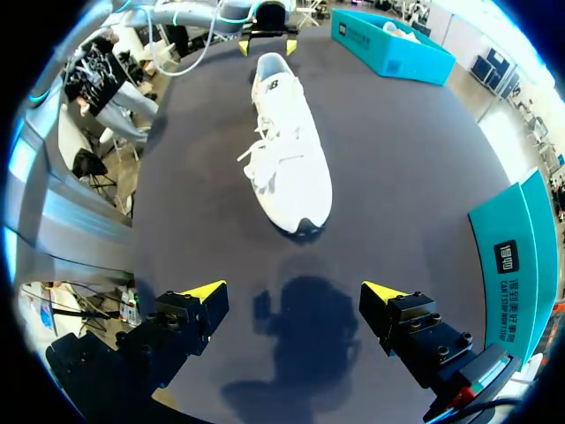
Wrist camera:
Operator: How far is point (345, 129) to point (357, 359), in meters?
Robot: 0.373 metres.
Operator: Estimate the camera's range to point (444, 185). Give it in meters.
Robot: 0.260 metres.
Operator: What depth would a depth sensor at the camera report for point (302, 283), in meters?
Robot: 0.231 metres.
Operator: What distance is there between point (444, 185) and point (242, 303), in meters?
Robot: 0.393 metres.
